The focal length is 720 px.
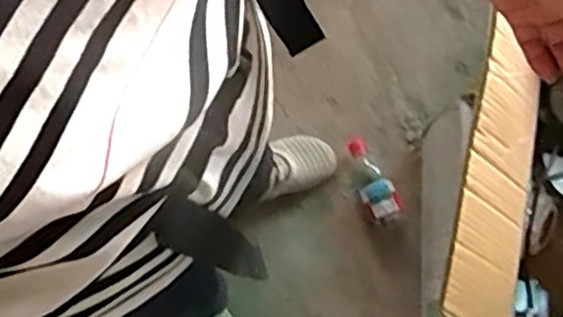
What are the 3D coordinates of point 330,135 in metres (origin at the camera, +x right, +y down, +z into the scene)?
(0.092, -0.045, 1.392)

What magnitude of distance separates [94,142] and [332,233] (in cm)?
109.8

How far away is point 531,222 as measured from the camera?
36.29 inches

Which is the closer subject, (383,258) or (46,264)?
(46,264)

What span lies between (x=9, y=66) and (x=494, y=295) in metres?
0.680

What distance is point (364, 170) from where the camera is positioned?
135.5cm

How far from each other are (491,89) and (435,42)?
2.189 ft

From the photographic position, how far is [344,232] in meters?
1.360

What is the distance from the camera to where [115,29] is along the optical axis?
0.267 meters

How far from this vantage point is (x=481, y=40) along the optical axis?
1.441 m

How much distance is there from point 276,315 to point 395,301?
21.5 cm

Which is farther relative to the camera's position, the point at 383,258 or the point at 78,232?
the point at 383,258

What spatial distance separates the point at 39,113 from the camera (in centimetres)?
25.0

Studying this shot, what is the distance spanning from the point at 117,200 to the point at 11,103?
118 mm

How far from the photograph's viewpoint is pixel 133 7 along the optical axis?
0.886 feet

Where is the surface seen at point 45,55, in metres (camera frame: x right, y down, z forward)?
(-0.082, -0.036, 0.245)

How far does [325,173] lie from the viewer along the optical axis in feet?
4.402

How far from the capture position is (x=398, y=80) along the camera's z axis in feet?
4.722

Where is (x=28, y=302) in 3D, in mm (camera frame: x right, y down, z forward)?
(-137, 78, 390)

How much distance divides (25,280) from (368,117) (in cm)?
108.2
